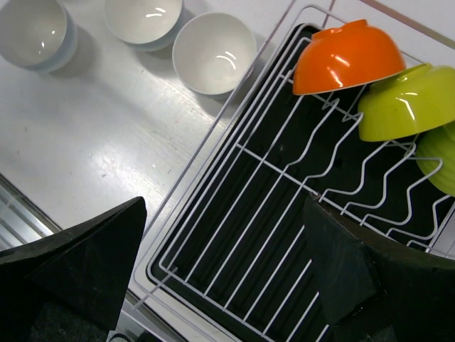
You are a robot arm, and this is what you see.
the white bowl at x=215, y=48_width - 10.5 centimetres.
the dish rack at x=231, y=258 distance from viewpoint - 36.2 centimetres.
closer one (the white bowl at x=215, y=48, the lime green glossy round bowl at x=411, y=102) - The lime green glossy round bowl.
